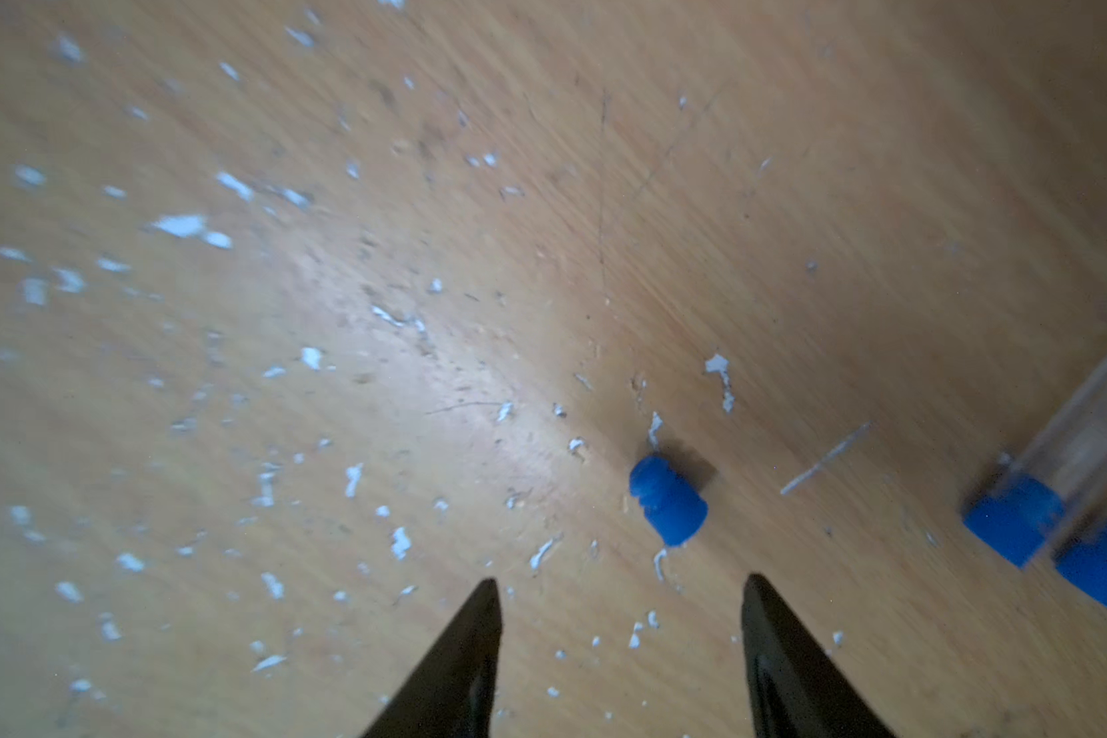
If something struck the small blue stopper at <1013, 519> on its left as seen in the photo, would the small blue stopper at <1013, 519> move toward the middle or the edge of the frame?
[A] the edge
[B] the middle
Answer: [A] the edge
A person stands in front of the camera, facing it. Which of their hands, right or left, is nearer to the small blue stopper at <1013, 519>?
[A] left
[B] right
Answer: [A] left
